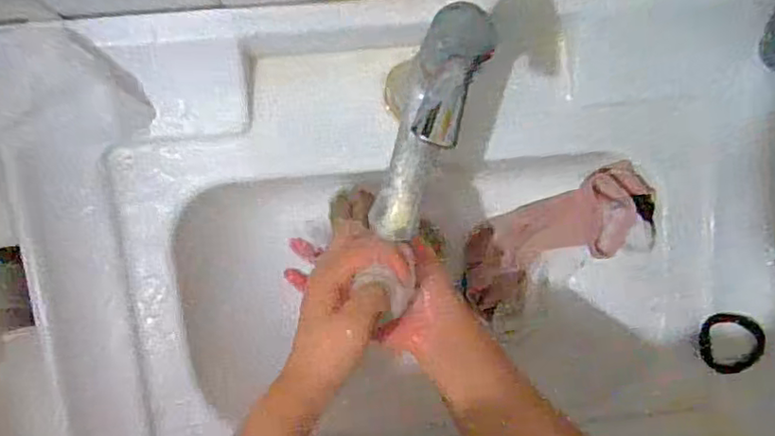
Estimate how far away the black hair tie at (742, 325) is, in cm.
50.6
